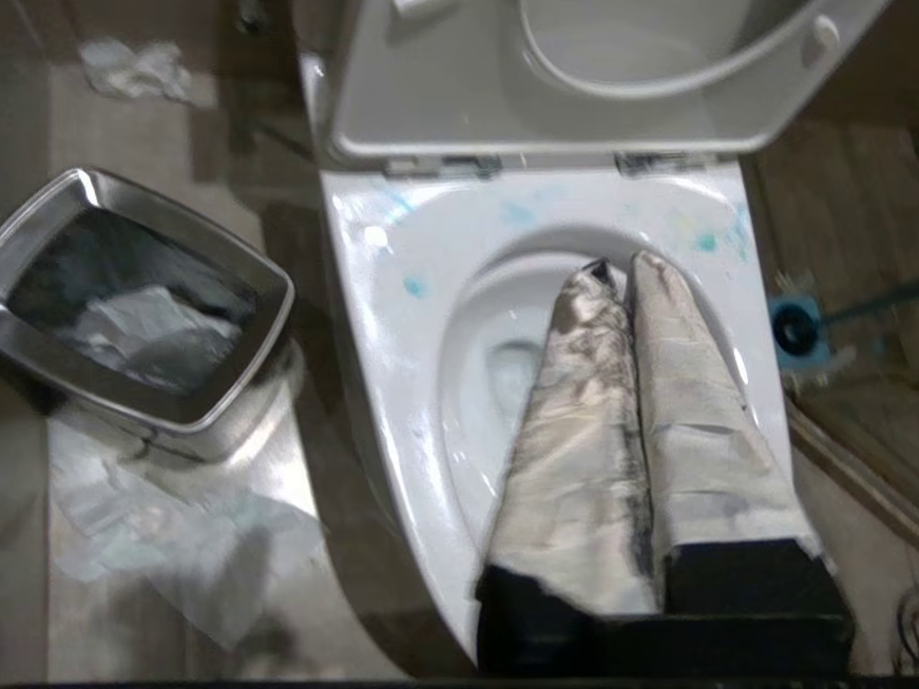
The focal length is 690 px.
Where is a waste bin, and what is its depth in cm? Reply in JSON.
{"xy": [119, 297], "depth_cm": 70.8}
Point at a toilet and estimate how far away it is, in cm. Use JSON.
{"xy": [556, 80], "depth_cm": 51.4}
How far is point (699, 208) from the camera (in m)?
0.668
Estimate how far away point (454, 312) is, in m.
0.578
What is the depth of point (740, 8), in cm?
52.1
